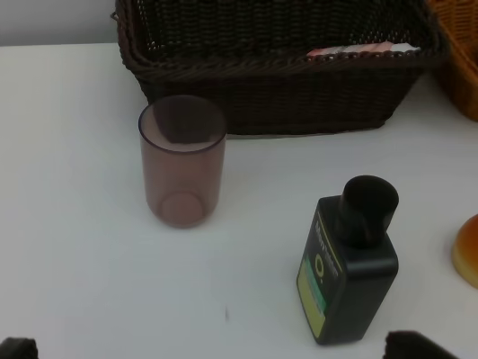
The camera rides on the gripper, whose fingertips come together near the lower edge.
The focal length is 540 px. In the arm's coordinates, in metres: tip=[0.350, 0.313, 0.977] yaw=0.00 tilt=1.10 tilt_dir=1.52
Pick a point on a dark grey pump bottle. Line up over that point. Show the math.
Dark grey pump bottle: pixel (348, 264)
Spot straight below the gripper: below the image
Gap right in the image ≈ 0.106 m
Gap up in the image ≈ 0.135 m
Image right, in the arm's axes = (cos(yaw), sin(yaw)) = (cos(0.00), sin(0.00)) = (1.000, 0.000)
Image up, in the arm's axes = (-sin(yaw), cos(yaw)) = (0.000, 1.000)
Move = gap right × image right + gap up × image up = 0.106 × (1.000, 0.000) + 0.135 × (0.000, 1.000) = (0.106, 0.135) m
New position = tip + move = (0.350, 0.313) + (0.106, 0.135) = (0.456, 0.448) m
Length of the move = √(0.106² + 0.135²) = 0.172 m
Already lined up (within 0.02 m)? 0.172 ≥ 0.02, so no
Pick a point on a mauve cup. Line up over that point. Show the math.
Mauve cup: pixel (182, 162)
Spot straight below the gripper: below the image
Gap right in the image ≈ 0.006 m
Gap up in the image ≈ 0.235 m
Image right, in the arm's axes = (cos(yaw), sin(yaw)) = (cos(0.00), sin(0.00)) = (1.000, 0.000)
Image up, in the arm's axes = (-sin(yaw), cos(yaw)) = (0.000, 1.000)
Move = gap right × image right + gap up × image up = 0.006 × (1.000, 0.000) + 0.235 × (0.000, 1.000) = (0.006, 0.235) m
New position = tip + move = (0.350, 0.313) + (0.006, 0.235) = (0.356, 0.548) m
Length of the move = √(0.006² + 0.235²) = 0.235 m
Already lined up (within 0.02 m)? 0.235 ≥ 0.02, so no
